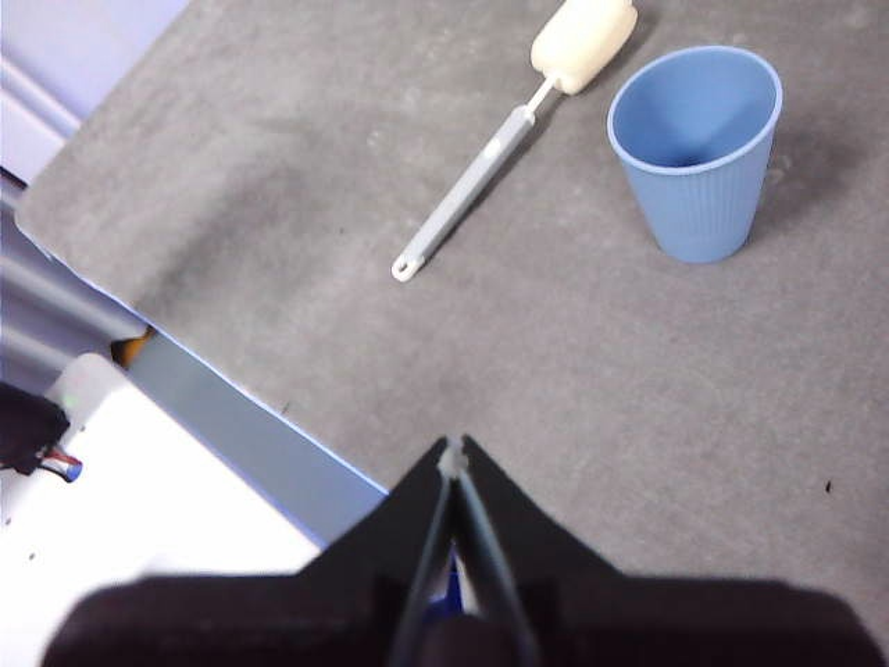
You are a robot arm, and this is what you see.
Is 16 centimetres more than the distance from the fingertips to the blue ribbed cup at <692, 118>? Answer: No
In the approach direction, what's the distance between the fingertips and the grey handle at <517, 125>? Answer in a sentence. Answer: The along-axis distance from the fingertips to the grey handle at <517, 125> works out to 0.382 metres.
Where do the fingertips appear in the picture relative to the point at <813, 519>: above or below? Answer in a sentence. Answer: In the picture, the fingertips are above the point at <813, 519>.
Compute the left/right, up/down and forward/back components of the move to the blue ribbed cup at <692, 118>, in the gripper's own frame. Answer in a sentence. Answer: The fingertips will meet the blue ribbed cup at <692, 118> after a gripper-frame move of 0.134 metres to the right, 0.056 metres up and 0.258 metres forward.
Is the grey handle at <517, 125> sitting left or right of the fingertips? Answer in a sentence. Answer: Relative to the end effector, the grey handle at <517, 125> falls on the right.
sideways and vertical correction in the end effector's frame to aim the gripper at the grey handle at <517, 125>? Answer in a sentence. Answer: To line the gripper up with the grey handle at <517, 125> in its own frame, it should move 0.048 metres to the right and 0.046 metres up.
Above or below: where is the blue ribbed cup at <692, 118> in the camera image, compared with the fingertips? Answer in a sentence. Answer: The blue ribbed cup at <692, 118> appears above the fingertips in the camera image.
